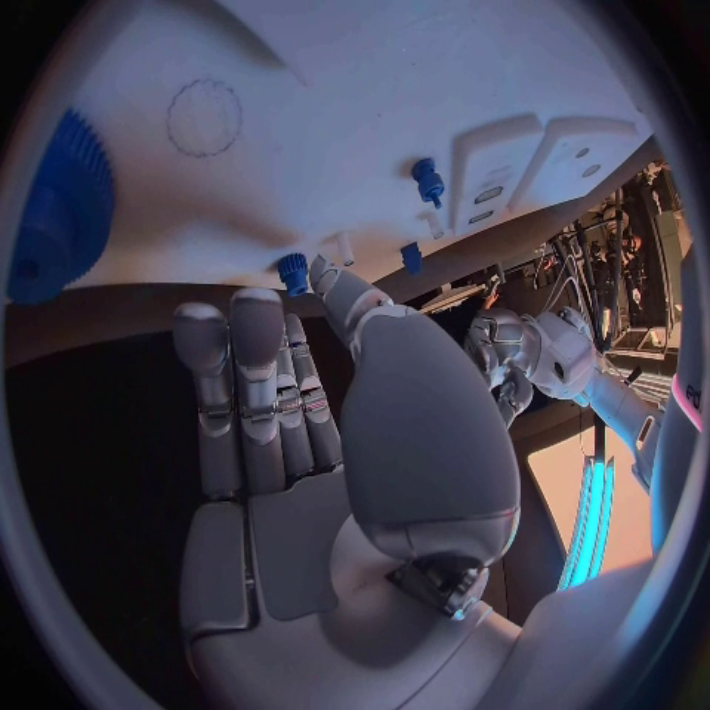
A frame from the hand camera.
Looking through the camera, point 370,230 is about 138 mm away.
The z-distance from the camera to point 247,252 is 104 mm.
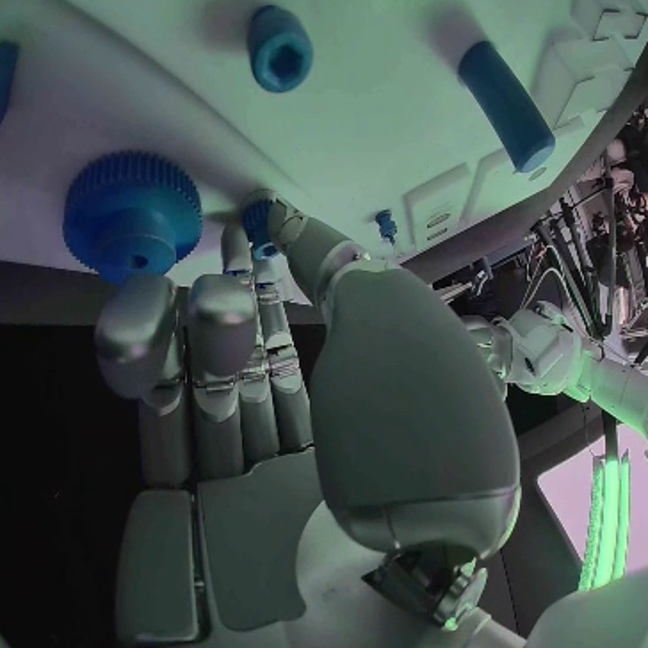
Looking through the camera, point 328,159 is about 100 mm away.
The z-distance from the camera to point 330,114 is 76 mm.
